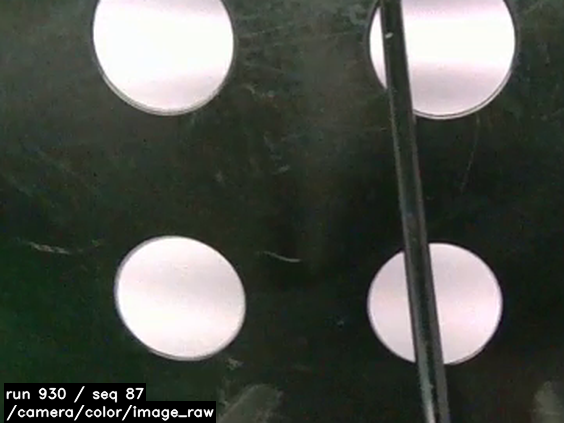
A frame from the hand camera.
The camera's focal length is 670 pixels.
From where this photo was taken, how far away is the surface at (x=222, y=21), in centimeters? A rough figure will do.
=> About 10 cm
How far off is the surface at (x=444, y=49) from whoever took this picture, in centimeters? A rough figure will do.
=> About 10 cm
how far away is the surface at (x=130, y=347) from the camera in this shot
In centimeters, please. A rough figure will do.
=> About 12 cm
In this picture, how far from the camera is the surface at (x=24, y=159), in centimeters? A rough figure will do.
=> About 12 cm
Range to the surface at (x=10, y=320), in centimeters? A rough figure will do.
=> About 13 cm
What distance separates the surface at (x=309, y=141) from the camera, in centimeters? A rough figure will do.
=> About 11 cm
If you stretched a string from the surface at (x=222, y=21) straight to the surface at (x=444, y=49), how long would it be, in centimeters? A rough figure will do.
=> About 3 cm
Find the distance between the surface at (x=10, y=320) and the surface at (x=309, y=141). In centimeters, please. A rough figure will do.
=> About 6 cm
